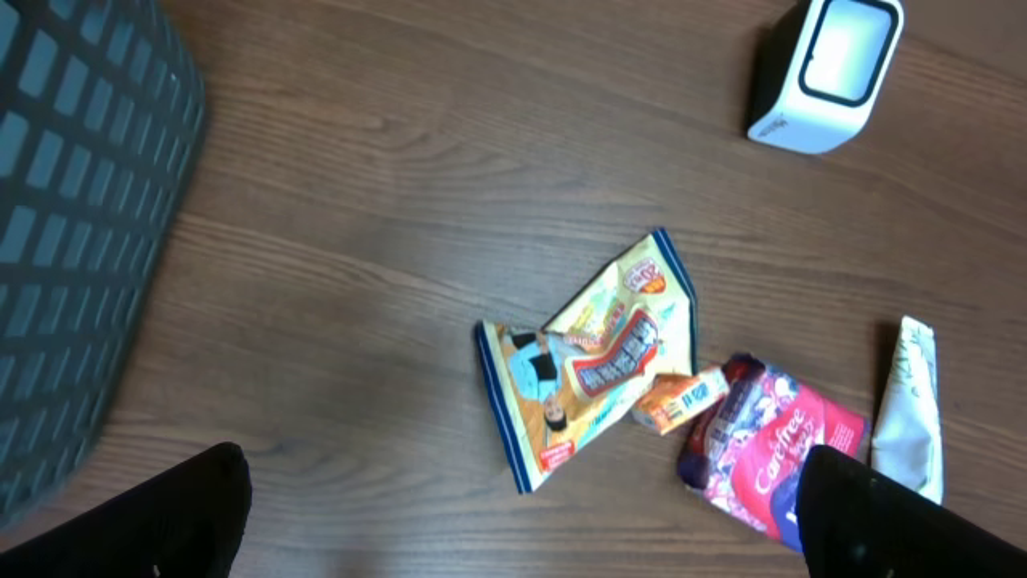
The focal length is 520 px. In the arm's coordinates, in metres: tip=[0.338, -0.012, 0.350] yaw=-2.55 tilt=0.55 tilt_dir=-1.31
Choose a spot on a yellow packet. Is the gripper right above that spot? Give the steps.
Yellow packet: pixel (572, 371)
Where the gripper would land: (432, 352)
Error right in the image ≈ 0.110 m
Error up in the image ≈ -0.012 m
Image right, in the arm's axes = (cos(yaw), sin(yaw)) = (cos(-2.55), sin(-2.55)) = (-0.830, -0.558)
Image up, in the arm's axes = (-sin(yaw), cos(yaw)) = (0.558, -0.830)
Move = error right * image right + error up * image up = 0.110 * (-0.830, -0.558) + (-0.012) * (0.558, -0.830) = (-0.098, -0.051) m
Goal = tip + move = (0.338, -0.012) + (-0.098, -0.051) = (0.240, -0.063) m
Distance to move = sqrt((-0.098)^2 + (-0.051)^2) = 0.110 m
Lined up (within 0.02 m)? 0.110 >= 0.02, so no
